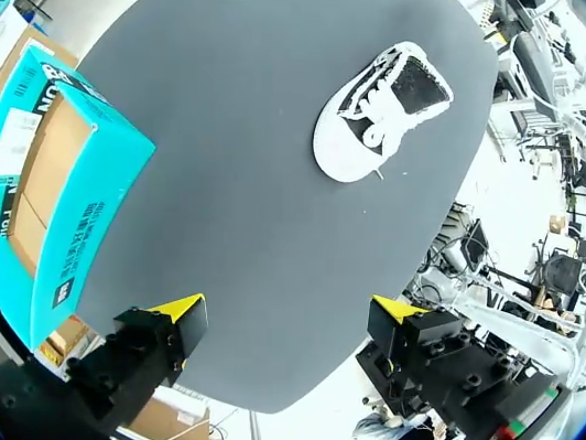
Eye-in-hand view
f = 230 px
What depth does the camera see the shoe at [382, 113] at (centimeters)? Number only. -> 23.0
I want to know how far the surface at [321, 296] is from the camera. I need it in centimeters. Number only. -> 33.8
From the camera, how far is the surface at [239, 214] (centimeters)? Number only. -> 29.4
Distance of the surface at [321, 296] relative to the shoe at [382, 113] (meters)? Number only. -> 0.266
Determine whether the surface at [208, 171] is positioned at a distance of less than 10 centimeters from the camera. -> no
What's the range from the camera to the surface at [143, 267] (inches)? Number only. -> 11.0
